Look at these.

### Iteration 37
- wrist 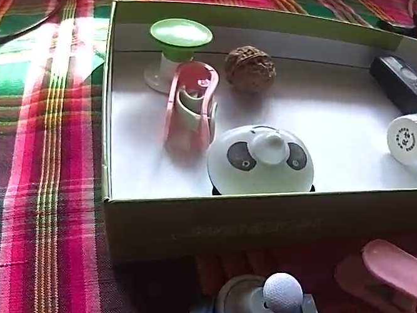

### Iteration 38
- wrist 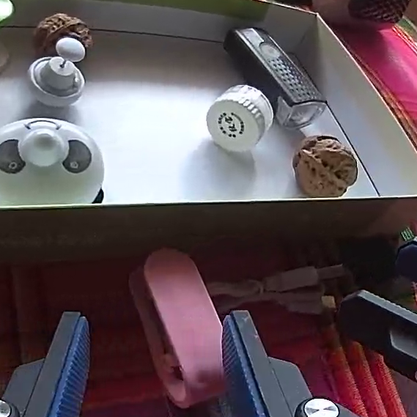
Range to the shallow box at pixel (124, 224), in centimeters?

13.7

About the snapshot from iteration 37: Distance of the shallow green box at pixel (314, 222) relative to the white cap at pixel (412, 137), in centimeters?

9.4

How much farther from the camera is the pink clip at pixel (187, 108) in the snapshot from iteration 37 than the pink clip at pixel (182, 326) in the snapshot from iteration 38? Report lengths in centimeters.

4.4

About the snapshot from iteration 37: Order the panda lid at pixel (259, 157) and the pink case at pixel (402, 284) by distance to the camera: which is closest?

pink case

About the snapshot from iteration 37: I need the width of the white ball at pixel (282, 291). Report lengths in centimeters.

1.2

